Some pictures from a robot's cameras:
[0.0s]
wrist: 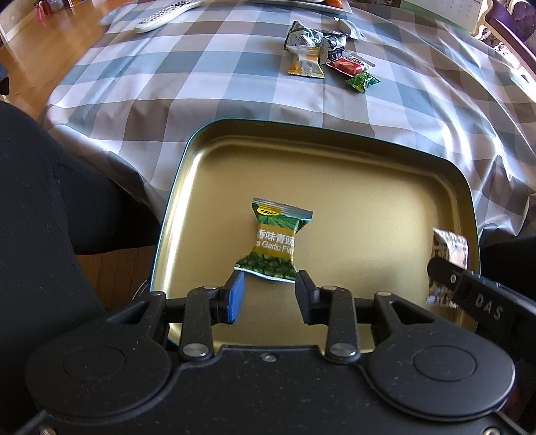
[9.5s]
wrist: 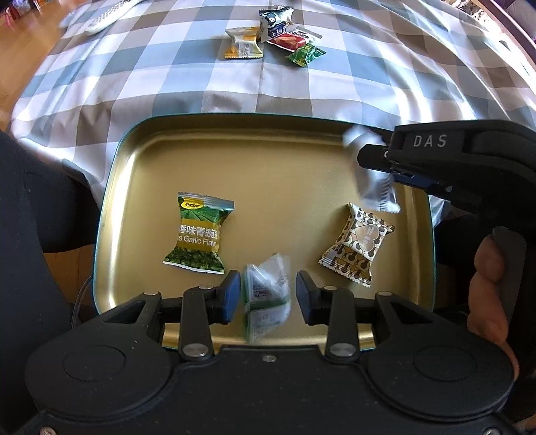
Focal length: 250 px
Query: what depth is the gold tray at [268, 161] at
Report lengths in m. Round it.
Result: 0.24
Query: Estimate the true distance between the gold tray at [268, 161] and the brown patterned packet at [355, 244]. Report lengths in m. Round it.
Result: 0.11
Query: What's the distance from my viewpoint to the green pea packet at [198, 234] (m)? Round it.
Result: 0.19
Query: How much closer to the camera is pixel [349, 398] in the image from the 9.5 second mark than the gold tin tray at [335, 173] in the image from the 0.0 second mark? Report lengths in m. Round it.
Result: 0.20
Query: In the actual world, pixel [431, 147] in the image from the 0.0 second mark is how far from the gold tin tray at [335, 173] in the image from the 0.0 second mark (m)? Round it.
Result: 0.17
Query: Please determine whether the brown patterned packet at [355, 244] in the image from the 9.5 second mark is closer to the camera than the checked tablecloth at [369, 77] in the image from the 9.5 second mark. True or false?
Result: true
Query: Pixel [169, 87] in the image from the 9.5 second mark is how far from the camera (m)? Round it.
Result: 0.27
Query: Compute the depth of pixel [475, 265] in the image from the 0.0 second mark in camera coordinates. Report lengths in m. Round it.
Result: 0.19
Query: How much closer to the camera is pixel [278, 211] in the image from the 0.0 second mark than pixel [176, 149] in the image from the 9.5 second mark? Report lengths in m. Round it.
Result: 0.03
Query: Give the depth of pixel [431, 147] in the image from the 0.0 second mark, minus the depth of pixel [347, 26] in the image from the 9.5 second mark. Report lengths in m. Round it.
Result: -0.05
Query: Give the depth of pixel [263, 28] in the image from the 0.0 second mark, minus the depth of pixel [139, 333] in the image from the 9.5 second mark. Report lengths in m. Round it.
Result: 0.30
